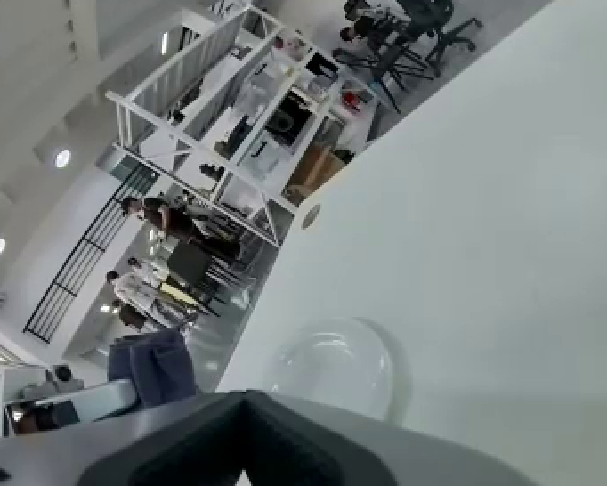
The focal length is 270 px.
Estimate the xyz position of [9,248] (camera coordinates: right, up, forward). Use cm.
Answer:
(-660.4, -0.9, 385.2)

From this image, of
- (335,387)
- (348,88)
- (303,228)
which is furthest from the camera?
(348,88)

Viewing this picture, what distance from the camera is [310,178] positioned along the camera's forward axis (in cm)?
217.5

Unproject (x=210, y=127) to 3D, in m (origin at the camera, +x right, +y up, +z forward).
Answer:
(-0.839, 1.118, 2.343)

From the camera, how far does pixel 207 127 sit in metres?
2.343

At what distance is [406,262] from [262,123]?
6.646ft

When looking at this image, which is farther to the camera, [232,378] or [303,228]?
[303,228]

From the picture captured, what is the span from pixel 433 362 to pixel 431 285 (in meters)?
0.064

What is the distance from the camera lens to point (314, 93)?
2.878m

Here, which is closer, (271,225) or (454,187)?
(454,187)

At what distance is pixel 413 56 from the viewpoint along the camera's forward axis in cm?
280.5

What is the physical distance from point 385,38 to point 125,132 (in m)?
2.846

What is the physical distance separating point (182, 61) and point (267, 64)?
0.769m

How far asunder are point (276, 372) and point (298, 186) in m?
1.936

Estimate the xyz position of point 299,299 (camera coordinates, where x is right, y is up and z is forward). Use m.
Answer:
(-0.004, -0.085, 0.400)

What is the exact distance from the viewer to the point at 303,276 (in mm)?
430

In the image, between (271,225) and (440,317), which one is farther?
(271,225)

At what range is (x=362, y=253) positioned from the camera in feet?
1.082

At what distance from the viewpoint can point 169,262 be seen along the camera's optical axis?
102.08 inches

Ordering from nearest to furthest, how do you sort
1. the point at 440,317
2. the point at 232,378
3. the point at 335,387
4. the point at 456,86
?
the point at 440,317
the point at 335,387
the point at 456,86
the point at 232,378

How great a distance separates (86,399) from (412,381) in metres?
0.255

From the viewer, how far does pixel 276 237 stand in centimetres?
240.5

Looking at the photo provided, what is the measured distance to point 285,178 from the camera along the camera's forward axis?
197.9 centimetres
